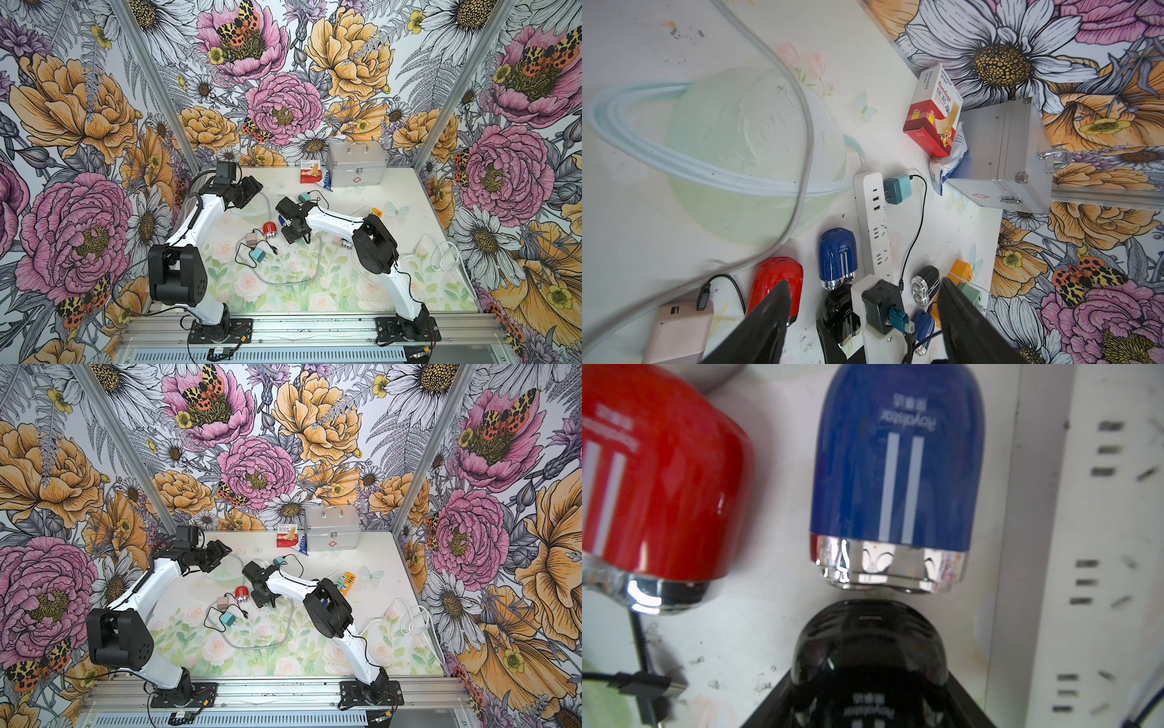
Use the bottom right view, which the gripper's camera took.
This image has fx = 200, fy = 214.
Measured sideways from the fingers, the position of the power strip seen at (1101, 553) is 3.1 inches to the right.
